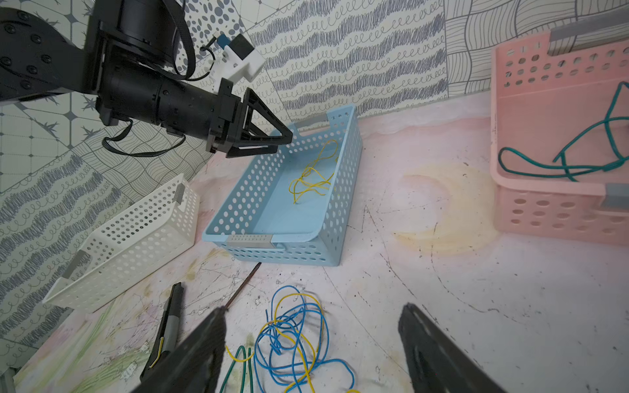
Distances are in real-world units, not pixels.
Straight-line distance, the spot at pixel (84, 143) to the spot at pixel (559, 252): 37.0in.
The image puts the spot at pixel (131, 14) at a depth of 8.4in.
Looking through the camera, the spot at pixel (84, 143) is about 23.1in away.
Between the spot at pixel (59, 173) and the spot at pixel (559, 252), the more distant from the lens is the spot at pixel (59, 173).
Comparing how far the spot at pixel (553, 241) and the spot at pixel (401, 99) are from the camera, the farther is the spot at pixel (401, 99).
